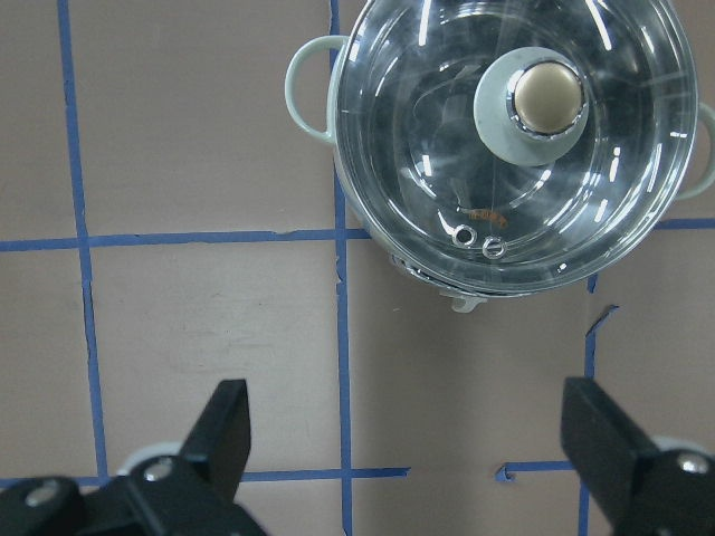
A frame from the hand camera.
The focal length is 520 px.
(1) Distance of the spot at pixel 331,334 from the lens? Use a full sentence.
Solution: In camera coordinates, the spot at pixel 331,334 has a depth of 19.4 in.
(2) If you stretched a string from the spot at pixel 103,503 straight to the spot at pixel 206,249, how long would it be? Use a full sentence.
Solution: The distance from the spot at pixel 103,503 to the spot at pixel 206,249 is 15.7 in.
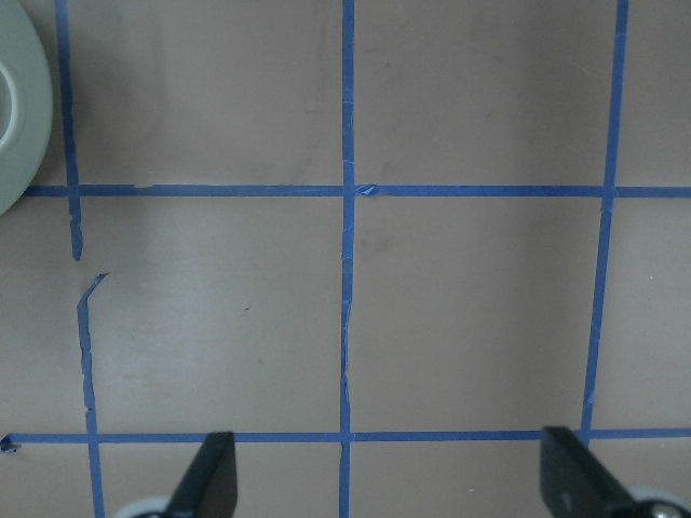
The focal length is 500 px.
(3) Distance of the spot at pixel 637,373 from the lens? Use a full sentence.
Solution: In camera coordinates, the spot at pixel 637,373 has a depth of 19.3 in.
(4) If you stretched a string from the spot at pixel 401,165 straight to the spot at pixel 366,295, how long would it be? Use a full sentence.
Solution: The distance from the spot at pixel 401,165 to the spot at pixel 366,295 is 4.8 in.
